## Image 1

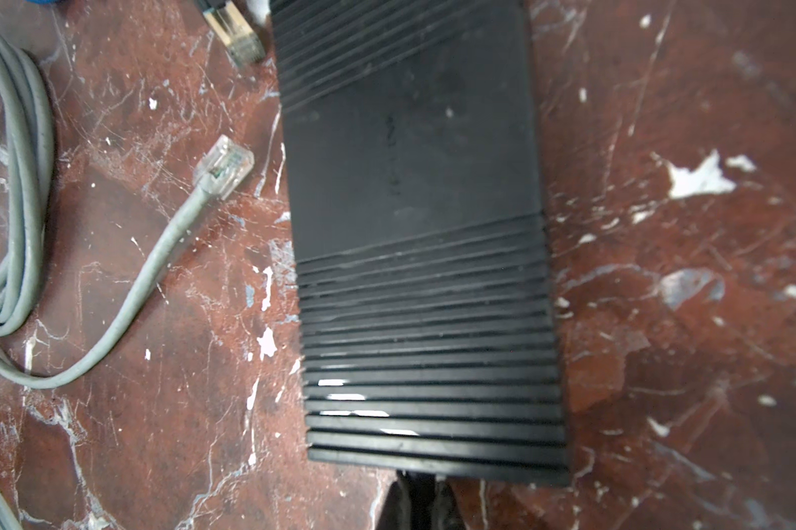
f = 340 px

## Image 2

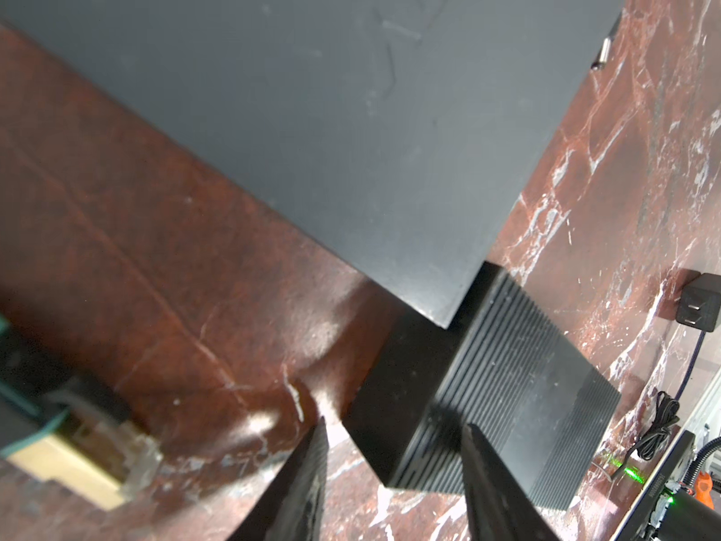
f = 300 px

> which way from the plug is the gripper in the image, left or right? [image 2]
left
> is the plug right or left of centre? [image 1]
left
